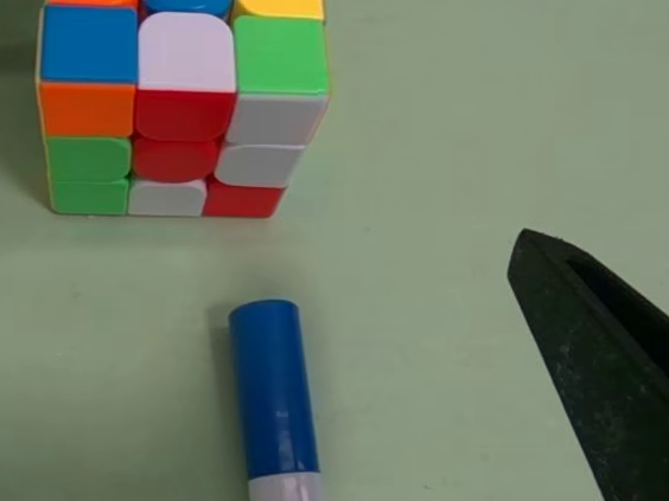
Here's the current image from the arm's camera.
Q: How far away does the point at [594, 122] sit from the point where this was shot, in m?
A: 0.24 metres
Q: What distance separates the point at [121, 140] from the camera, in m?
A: 0.15 metres
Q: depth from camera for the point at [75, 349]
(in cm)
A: 17 centimetres
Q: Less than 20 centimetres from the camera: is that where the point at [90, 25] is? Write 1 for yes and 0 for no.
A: 1
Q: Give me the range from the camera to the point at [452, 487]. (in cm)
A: 18 centimetres
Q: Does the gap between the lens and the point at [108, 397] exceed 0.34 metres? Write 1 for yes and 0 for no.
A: 0
